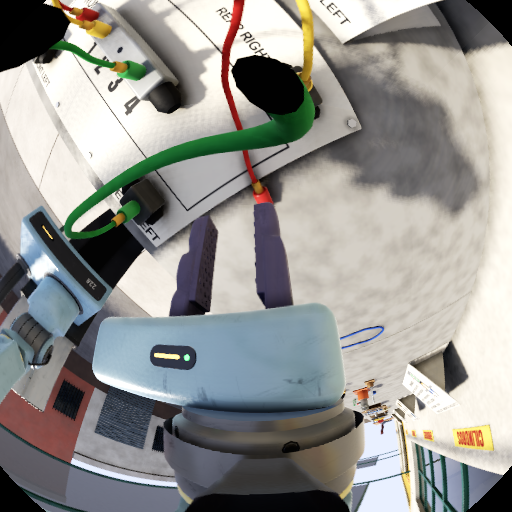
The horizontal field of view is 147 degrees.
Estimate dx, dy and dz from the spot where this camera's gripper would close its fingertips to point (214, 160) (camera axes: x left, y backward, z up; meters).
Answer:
(0.043, -0.073, 0.076)

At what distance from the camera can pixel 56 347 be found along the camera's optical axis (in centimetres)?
37.2

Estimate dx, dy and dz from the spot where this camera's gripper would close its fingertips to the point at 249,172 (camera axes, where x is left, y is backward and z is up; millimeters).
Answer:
(6, -67, 57)

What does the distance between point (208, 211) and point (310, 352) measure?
22.7 centimetres

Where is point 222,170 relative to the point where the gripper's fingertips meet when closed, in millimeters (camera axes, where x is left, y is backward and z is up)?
(35, -80, 66)

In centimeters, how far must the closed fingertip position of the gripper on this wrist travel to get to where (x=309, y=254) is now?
17.7

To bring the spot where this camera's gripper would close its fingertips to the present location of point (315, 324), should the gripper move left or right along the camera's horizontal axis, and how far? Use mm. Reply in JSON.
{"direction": "right", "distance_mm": 17}

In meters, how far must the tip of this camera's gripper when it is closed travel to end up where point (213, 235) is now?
0.03

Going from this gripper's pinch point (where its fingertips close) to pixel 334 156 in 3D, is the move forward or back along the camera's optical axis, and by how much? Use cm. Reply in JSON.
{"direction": "forward", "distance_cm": 7.7}

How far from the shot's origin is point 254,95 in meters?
0.01

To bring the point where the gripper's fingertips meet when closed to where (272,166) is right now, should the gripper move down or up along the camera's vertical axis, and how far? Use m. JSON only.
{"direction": "up", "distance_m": 0.068}

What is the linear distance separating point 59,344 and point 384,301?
3.079 feet

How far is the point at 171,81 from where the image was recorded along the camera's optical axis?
4.89 inches

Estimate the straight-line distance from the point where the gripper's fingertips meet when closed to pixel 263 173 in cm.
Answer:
10.1

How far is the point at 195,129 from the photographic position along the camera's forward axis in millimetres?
170

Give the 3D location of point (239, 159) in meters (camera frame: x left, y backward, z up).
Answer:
(0.017, -0.188, 0.099)

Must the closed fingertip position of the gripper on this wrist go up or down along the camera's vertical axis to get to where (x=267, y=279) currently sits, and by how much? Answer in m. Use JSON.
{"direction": "down", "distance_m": 0.034}

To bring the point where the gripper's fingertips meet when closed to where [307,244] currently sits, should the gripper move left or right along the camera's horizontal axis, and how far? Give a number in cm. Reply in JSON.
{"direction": "right", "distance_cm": 7.0}

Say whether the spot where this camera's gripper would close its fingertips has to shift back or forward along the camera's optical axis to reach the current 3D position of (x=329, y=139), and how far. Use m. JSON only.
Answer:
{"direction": "forward", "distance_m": 0.052}

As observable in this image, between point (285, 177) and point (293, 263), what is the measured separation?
0.12m
